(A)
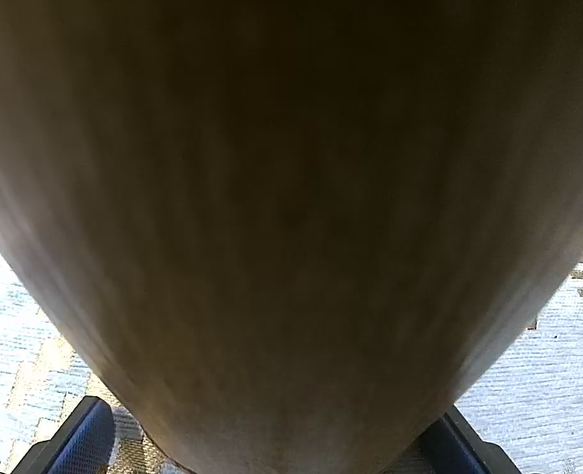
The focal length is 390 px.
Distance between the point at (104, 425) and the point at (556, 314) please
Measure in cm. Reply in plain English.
I get 16.5 centimeters.
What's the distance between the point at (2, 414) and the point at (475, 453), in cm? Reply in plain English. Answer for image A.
About 14.5 centimeters apart.
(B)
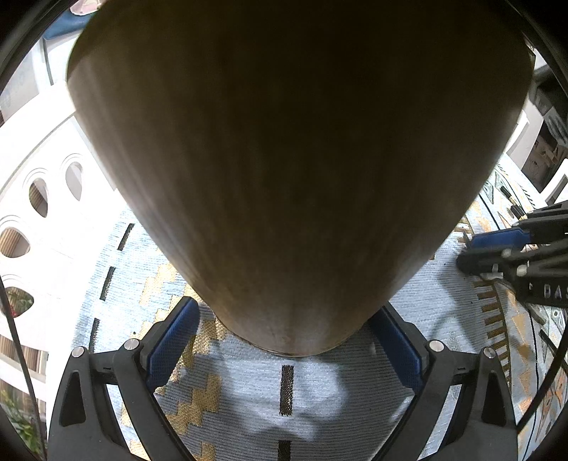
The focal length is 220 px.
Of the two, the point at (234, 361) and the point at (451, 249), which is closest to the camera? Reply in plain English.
Looks like the point at (234, 361).
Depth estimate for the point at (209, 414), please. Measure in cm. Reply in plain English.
Close to 8.0 centimeters.
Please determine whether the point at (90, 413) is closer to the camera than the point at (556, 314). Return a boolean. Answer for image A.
True
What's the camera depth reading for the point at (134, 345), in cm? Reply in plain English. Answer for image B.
The camera is 6.5 centimeters from the point at (134, 345).
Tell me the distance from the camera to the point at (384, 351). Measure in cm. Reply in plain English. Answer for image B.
Looks like 9.2 centimeters.
